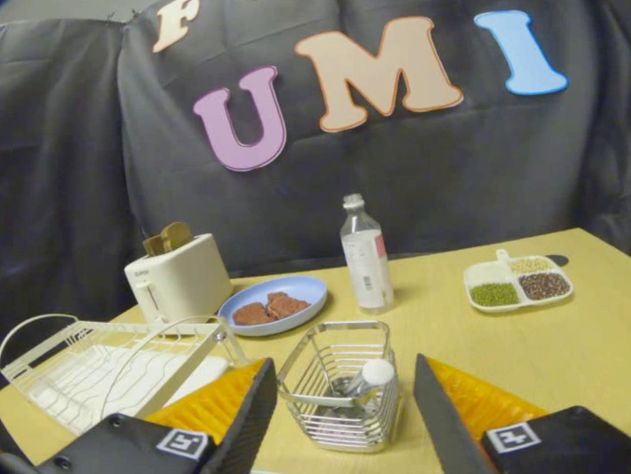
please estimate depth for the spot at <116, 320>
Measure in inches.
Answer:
I'd say 27.3 inches.
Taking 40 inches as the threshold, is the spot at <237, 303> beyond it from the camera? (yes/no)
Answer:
no
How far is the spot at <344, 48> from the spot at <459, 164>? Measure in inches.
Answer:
roughly 17.3 inches
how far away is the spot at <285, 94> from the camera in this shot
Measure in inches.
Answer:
That's 28.3 inches.
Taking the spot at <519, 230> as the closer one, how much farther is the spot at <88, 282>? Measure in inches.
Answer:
The spot at <88, 282> is 8.0 inches farther back.
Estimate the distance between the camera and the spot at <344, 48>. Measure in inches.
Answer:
It's about 24.5 inches away.
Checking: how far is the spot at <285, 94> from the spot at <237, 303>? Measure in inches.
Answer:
About 23.4 inches.
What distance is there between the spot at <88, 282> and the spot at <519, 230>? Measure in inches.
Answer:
It's about 48.6 inches.
